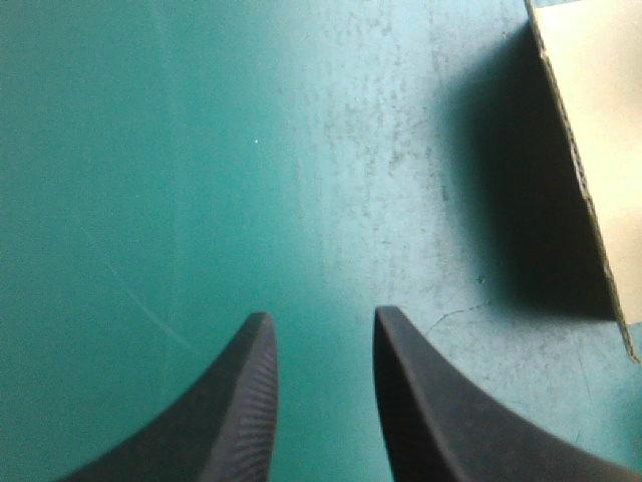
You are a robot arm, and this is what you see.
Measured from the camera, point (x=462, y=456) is 62 mm away.
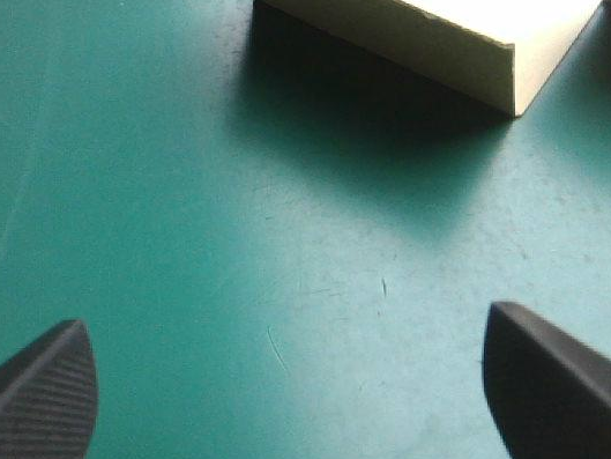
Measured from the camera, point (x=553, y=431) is 96 mm away.
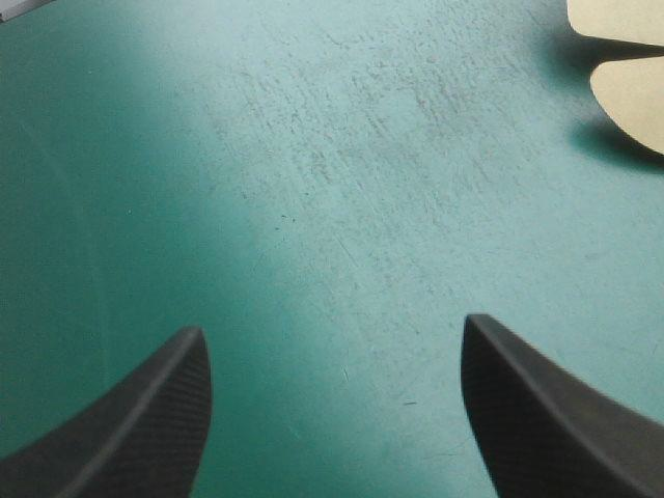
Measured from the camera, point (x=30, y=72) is 593 mm away.
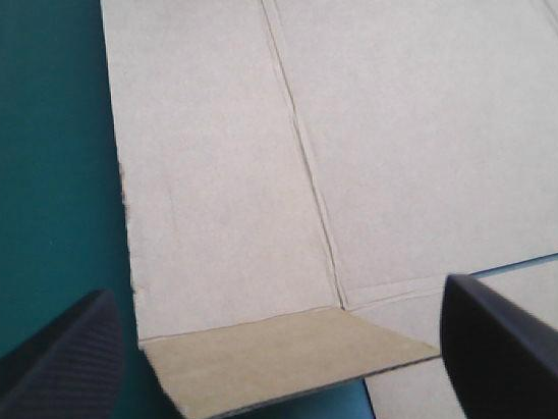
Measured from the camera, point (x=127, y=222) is 266 mm away.
